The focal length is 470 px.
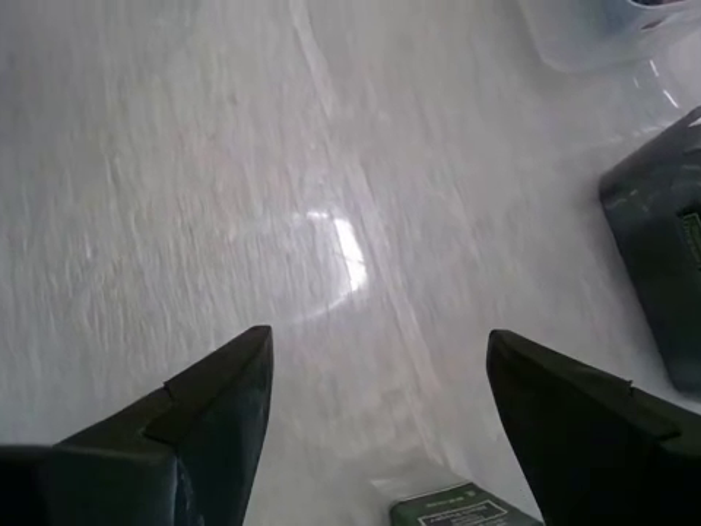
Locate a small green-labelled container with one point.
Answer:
[459, 507]

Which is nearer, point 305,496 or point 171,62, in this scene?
point 305,496

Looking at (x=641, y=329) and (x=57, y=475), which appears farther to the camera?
(x=641, y=329)

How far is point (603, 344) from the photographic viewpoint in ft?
1.099

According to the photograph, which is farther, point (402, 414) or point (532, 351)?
point (402, 414)

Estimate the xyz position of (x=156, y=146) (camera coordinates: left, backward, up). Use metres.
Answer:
(0.124, -0.297, 0.074)

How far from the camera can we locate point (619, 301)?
0.345 metres

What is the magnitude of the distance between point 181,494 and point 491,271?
29.5cm

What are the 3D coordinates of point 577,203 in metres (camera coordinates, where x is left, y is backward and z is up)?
(-0.169, -0.355, 0.044)

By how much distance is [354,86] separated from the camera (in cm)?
33.7

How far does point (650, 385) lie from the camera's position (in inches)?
13.22

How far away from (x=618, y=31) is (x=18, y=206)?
46.3 cm

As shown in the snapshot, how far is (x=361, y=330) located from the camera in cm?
30.0

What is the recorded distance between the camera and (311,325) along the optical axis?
29.4cm

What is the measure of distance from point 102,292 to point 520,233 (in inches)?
10.97

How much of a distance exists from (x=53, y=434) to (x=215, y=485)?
23.7 centimetres

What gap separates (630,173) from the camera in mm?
326

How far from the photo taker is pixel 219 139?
307mm
